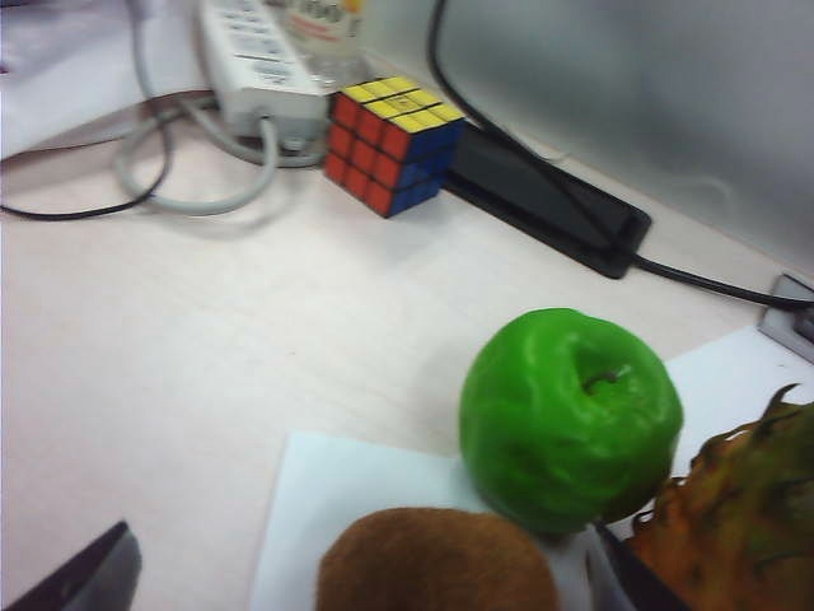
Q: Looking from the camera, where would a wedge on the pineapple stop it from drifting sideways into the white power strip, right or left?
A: left
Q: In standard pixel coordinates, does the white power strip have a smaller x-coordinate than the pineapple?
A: yes
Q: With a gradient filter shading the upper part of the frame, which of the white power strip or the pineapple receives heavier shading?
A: the white power strip
